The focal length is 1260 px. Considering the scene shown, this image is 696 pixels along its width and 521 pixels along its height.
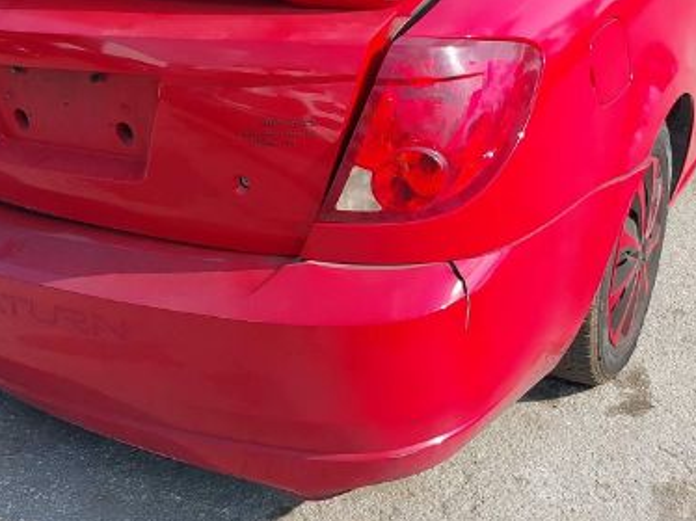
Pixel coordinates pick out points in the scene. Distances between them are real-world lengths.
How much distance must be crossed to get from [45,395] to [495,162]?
1.07 m

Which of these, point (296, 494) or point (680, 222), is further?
point (680, 222)

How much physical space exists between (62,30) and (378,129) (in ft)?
2.08

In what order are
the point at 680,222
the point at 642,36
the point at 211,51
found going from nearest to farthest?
the point at 211,51 < the point at 642,36 < the point at 680,222

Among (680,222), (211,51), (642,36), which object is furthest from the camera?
(680,222)

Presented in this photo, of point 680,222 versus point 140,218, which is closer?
point 140,218

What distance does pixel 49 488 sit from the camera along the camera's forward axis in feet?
9.18

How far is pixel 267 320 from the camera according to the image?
2269 millimetres

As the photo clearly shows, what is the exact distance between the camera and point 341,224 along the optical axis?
2251 mm

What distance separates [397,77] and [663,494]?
1213 mm

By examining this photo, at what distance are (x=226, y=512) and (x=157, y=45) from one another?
105cm

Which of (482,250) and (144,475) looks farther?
(144,475)

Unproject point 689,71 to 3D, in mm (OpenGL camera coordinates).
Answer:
(857, 474, -3124)

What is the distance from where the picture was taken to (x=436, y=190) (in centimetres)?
222

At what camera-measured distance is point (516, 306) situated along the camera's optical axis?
2.39m

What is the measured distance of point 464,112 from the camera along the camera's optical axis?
2.21 metres

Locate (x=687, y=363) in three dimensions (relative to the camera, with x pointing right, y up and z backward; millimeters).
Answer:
(889, -268, -3312)

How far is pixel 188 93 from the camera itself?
2.25m

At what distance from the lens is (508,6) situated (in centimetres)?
232

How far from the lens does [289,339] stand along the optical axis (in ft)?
7.44

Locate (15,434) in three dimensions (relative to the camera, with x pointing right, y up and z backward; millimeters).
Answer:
(-771, -401, -2974)

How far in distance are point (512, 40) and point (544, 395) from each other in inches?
46.2

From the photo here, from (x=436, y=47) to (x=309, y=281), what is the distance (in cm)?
48
